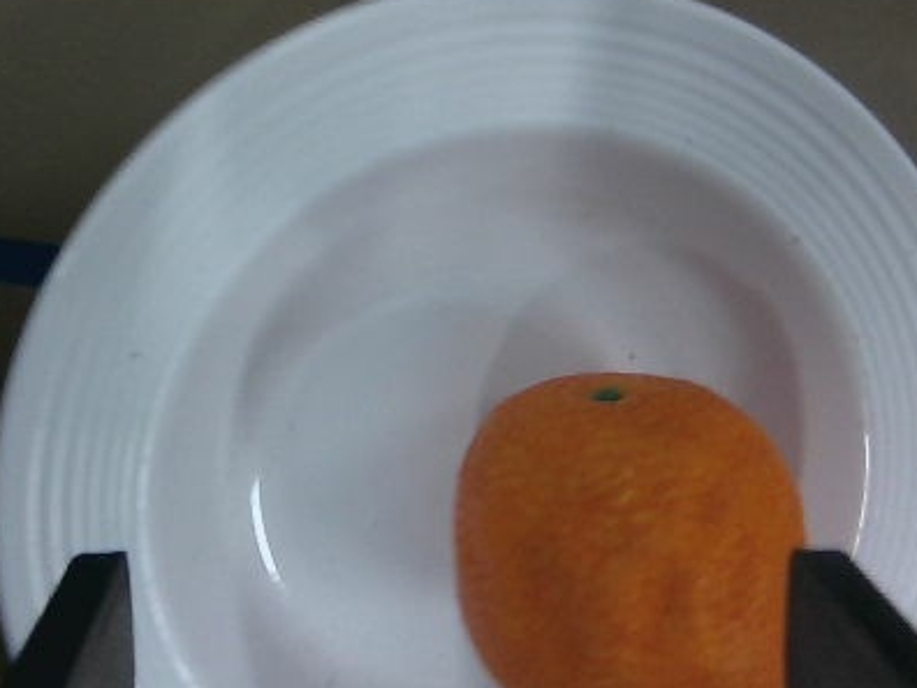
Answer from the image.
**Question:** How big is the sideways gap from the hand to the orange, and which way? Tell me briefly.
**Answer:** Around 1.4 in to the right.

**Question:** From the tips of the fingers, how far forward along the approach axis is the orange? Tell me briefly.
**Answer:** Still 1.4 in.

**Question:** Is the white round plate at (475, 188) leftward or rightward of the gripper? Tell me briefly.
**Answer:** Going by the photo, right.

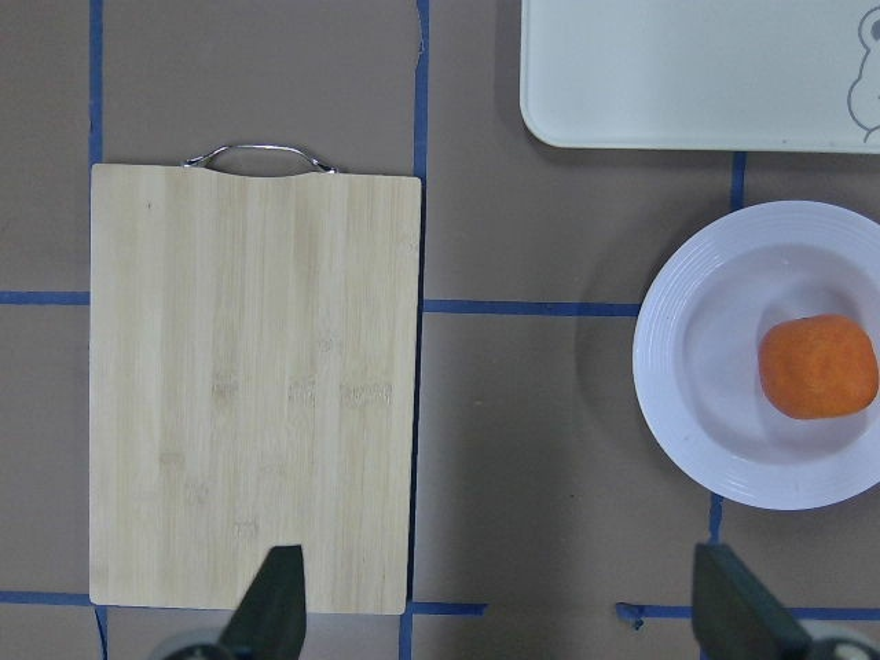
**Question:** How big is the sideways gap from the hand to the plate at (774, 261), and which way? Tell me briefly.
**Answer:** Around 8.9 in to the right.

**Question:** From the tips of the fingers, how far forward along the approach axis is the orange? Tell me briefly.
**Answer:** Still 10.9 in.

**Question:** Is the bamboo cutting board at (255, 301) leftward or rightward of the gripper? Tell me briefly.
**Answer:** Going by the photo, left.

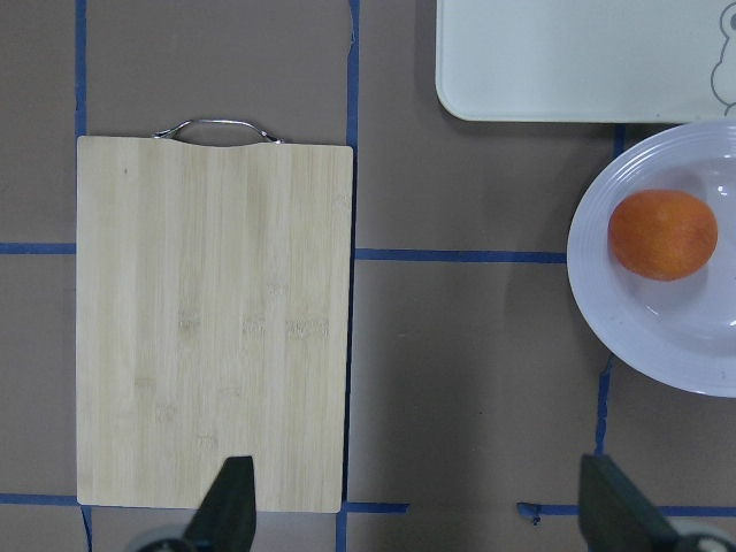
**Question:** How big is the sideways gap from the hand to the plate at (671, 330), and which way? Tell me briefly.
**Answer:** Around 10.2 in to the right.

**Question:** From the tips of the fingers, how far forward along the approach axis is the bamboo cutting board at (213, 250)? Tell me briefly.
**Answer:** Still 12.3 in.

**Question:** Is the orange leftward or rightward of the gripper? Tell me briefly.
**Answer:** Going by the photo, right.

